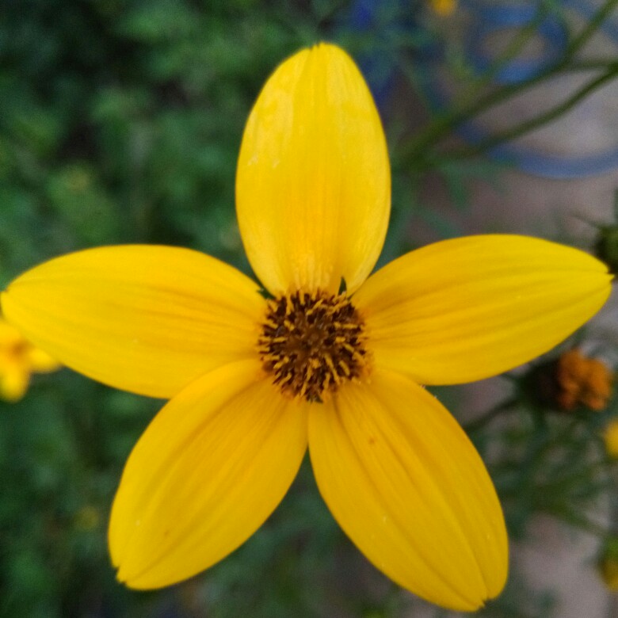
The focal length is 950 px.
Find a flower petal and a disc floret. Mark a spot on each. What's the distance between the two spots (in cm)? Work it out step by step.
Flower petal: pixel (478, 306), depth ≈ 7.8 cm
Disc floret: pixel (312, 343), depth ≈ 8.3 cm
Offset across the image ≈ 1.4 cm
Depth offset = 8.3 - 7.8 = 0.5 cm
Total distance = sqrt(offset across the image^2 + depth offset^2) = sqrt(1.4^2 + 0.5^2) = 1.5 cm
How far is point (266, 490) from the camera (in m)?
0.079
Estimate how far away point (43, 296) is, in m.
0.075
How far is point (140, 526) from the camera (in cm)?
7.6
